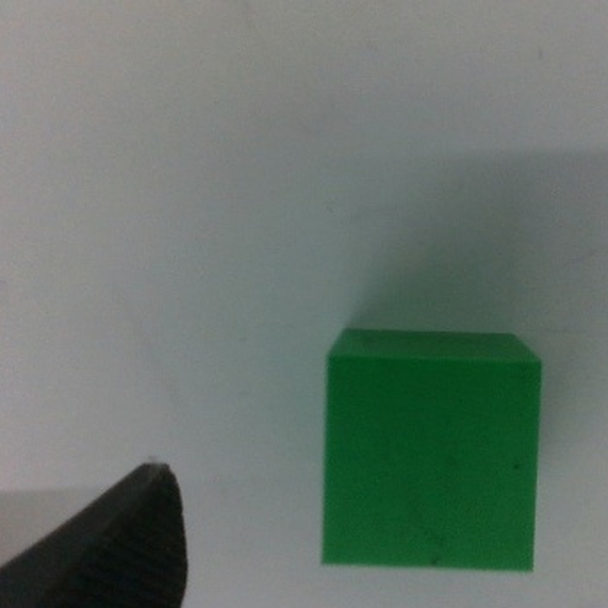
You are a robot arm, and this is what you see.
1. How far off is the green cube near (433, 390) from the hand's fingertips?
63 millimetres.
